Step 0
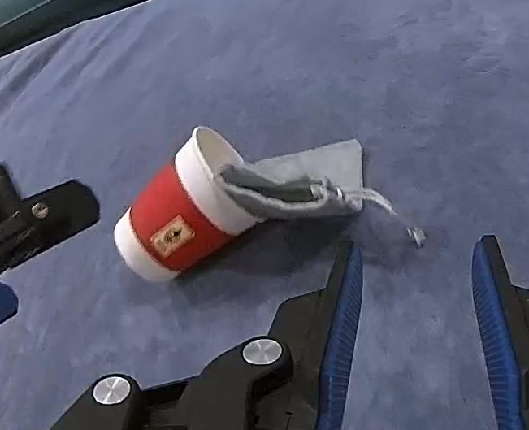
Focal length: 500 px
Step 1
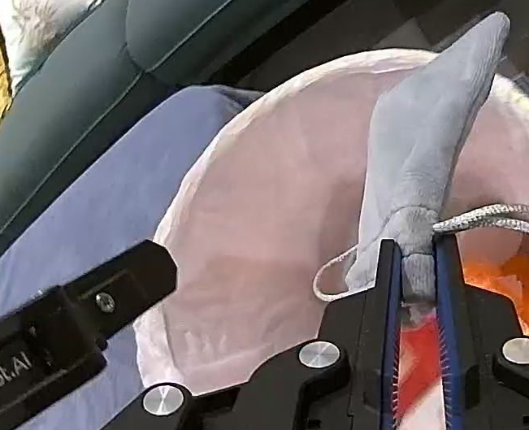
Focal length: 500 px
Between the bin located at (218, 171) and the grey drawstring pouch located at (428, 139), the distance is 21.5 centimeters.
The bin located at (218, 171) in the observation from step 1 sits 33.2 centimeters from the camera.
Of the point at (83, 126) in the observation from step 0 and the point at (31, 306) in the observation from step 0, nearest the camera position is the point at (31, 306) in the observation from step 0.
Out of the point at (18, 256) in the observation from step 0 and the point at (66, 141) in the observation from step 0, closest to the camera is the point at (18, 256) in the observation from step 0.
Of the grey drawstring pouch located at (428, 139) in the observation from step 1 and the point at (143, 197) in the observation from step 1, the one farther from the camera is the point at (143, 197) in the observation from step 1.
